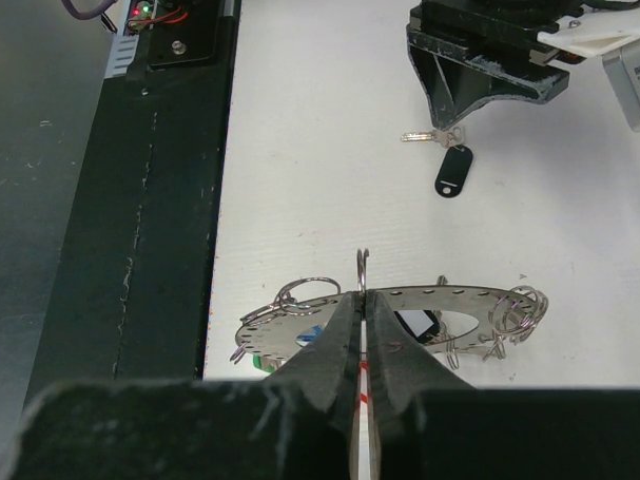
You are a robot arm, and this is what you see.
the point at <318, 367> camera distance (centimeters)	9
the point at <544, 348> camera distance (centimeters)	29
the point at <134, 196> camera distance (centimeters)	41
